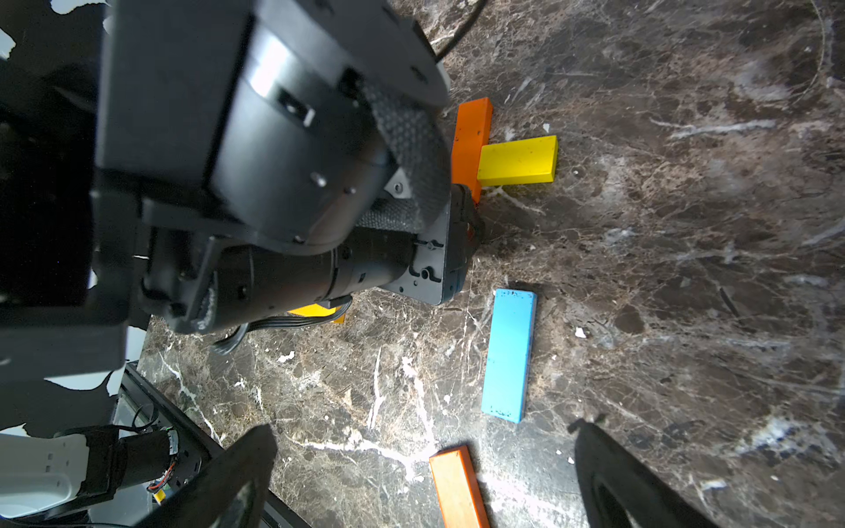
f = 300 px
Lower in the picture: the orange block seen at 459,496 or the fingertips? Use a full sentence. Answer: In the picture, the orange block seen at 459,496 appears lower than the fingertips.
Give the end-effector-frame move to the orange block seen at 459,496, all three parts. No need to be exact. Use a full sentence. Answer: Relative to the jaws and in their own frame, the orange block seen at 459,496 is 0.03 m to the right, 0.15 m down and 0.06 m forward.
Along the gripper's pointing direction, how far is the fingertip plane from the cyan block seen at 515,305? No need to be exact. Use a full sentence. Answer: The forward distance from the fingertips along the gripper's axis to the cyan block seen at 515,305 is 0.12 m.
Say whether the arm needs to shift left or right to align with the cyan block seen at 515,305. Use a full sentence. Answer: Measured against the claw, the cyan block seen at 515,305 lies right.
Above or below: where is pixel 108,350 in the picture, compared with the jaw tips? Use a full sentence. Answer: Pixel 108,350 appears above the jaw tips in the picture.
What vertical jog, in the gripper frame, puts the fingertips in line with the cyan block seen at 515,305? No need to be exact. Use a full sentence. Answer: The gripper's vertical error to the cyan block seen at 515,305, expressed in its own frame, is 0.03 m down.
